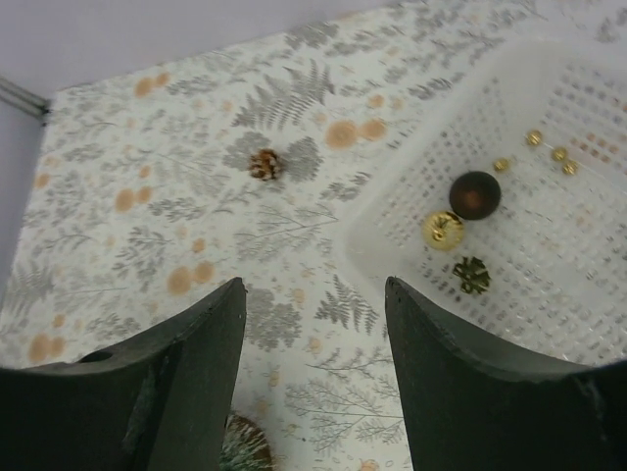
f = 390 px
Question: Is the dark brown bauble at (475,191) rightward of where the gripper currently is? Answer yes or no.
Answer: yes

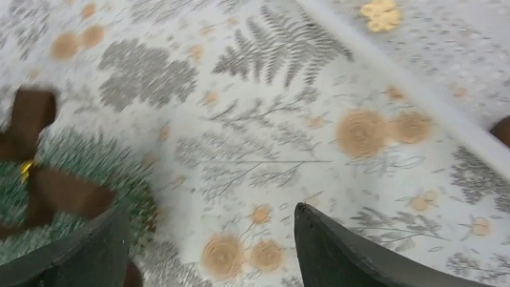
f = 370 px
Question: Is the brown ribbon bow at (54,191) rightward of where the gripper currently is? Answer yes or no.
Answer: no

